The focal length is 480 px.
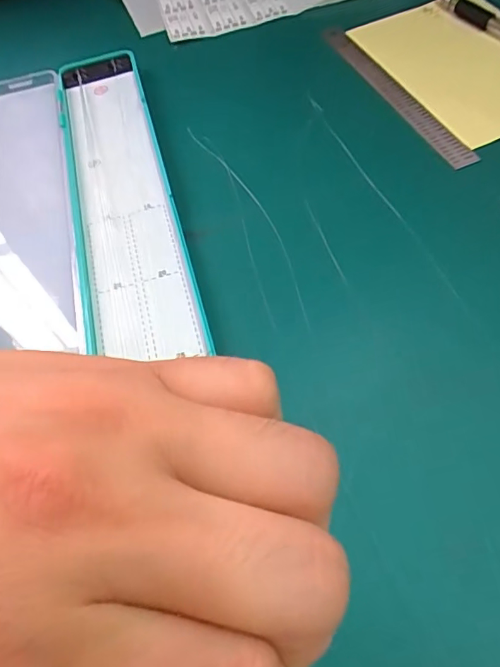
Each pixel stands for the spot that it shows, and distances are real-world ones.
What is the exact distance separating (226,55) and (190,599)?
370mm

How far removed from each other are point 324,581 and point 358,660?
0.099m

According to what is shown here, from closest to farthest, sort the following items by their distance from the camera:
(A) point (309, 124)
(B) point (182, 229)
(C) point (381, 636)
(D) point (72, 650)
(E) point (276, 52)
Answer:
1. (D) point (72, 650)
2. (C) point (381, 636)
3. (B) point (182, 229)
4. (A) point (309, 124)
5. (E) point (276, 52)

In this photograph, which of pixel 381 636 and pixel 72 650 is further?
pixel 381 636

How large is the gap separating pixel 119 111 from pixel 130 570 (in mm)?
315

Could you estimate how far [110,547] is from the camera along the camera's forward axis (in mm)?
78

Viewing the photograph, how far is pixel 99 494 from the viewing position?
0.267ft

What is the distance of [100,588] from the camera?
7.5 cm

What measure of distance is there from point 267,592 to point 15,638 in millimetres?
39

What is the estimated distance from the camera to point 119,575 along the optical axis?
3.02 inches

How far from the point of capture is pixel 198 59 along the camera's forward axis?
14.01 inches

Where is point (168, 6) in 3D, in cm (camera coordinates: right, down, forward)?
(-6.5, -26.3, 38.6)

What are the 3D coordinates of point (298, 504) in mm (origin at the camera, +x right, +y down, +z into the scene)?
(10, 34, 94)

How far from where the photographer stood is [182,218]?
0.886ft

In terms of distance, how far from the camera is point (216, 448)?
0.095 meters

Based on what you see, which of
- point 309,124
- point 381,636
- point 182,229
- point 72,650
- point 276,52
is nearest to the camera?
point 72,650

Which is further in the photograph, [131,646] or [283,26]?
[283,26]

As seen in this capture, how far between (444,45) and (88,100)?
248 mm

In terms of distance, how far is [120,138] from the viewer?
310mm

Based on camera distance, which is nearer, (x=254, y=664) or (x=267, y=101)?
(x=254, y=664)

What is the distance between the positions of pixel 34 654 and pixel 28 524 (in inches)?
0.70

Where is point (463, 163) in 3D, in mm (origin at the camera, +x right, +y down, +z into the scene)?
(119, -94, 267)

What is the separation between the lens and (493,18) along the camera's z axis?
324 millimetres
